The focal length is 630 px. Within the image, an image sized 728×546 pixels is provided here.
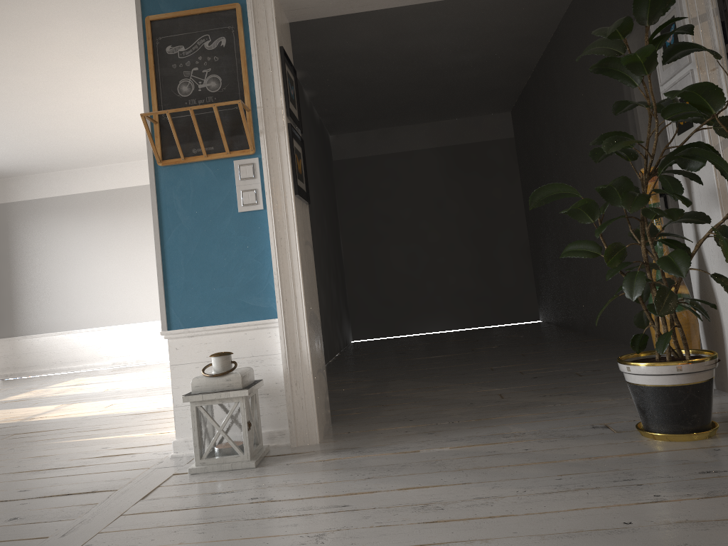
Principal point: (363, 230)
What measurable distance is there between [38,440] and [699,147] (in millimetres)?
3923

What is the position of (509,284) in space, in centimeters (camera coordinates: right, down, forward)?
(204, 77, 884)

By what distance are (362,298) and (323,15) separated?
5.88 metres

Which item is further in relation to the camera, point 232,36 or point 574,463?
point 232,36

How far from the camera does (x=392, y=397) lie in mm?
3961

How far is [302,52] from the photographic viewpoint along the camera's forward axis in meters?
6.01

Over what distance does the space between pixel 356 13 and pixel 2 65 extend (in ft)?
10.3

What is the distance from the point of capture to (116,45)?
5.37 meters

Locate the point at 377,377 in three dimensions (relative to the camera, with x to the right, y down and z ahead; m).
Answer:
(0.11, 1.15, 4.89)

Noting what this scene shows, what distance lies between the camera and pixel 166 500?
2295 mm

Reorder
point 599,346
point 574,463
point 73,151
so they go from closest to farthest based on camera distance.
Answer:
point 574,463 → point 599,346 → point 73,151

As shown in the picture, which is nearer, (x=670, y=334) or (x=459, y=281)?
(x=670, y=334)

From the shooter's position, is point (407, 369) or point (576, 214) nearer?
point (576, 214)

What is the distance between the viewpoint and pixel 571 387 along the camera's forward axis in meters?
3.58

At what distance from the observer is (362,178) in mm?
9133

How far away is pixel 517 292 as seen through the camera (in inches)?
347

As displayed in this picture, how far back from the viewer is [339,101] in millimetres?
7641

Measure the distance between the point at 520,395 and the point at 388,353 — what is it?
3.19 meters

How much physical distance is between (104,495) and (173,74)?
1948 millimetres

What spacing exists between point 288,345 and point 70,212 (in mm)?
7696

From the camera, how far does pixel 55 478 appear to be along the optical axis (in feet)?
9.28

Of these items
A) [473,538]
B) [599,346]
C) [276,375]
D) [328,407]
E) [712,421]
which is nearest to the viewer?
[473,538]

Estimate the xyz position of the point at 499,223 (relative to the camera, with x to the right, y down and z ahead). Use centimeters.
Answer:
(192, -9, 892)
